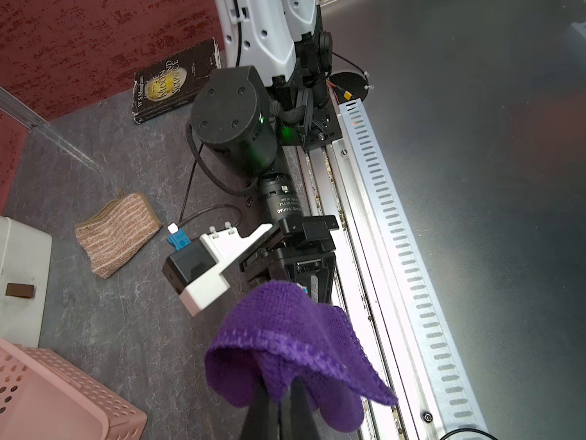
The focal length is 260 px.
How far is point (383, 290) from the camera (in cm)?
34.7
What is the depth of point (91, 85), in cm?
72.1
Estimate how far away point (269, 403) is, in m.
0.076
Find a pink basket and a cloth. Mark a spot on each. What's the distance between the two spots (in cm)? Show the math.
Pink basket: pixel (33, 414), depth ≈ 40.9 cm
Cloth: pixel (124, 225), depth ≈ 48.1 cm
Gap in the image plane ≈ 29.6 cm
Depth gap = 48.1 − 40.9 = 7.2 cm
Distance = √(gap in the image plane² + depth gap²) = √(29.6² + 7.2²) = 30.5 cm
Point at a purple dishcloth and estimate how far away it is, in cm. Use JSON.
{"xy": [283, 338], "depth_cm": 7.7}
